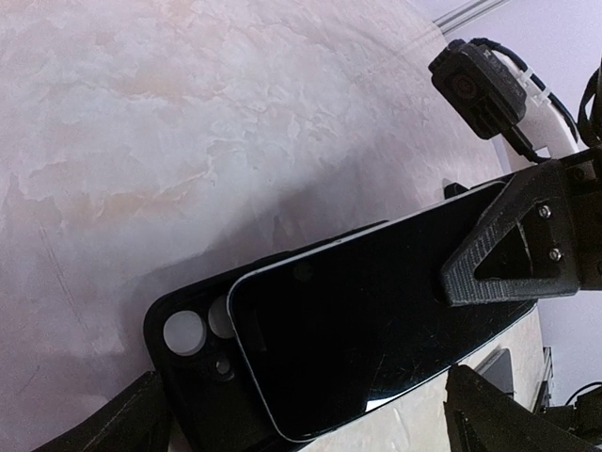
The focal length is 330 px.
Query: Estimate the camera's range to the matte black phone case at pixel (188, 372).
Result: Roughly 4.0 in
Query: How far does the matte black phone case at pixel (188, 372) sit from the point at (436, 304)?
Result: Roughly 3.9 in
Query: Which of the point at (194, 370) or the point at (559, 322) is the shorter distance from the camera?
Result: The point at (194, 370)
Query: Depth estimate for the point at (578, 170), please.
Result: Roughly 4.8 in
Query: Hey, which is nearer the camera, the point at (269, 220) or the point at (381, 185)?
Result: The point at (269, 220)
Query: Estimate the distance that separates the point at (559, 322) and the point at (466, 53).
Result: Roughly 26.3 in
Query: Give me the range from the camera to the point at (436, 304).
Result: Roughly 4.9 in
